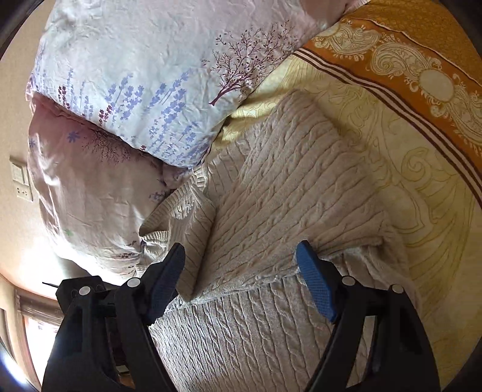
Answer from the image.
Operator: Figure out whether the pink pillow located at (90,193) or the sweater located at (286,193) is nearer the camera.
Robot: The sweater.
Operator: Which one is less deep in the scene, the surface at (305,159) or the surface at (261,132)?
Robot: The surface at (305,159).
Operator: Is the surface at (179,110) less than 5.7 inches from the camera?
Robot: No.
Operator: Say the depth of the surface at (132,88). A rough figure will do.
Robot: ~6 inches.
Operator: In terms of distance from the camera, does the surface at (360,62) exceed the surface at (131,140)?
Robot: No.
Operator: Does the surface at (356,270) lie beyond 6 inches of the camera?
Robot: No.
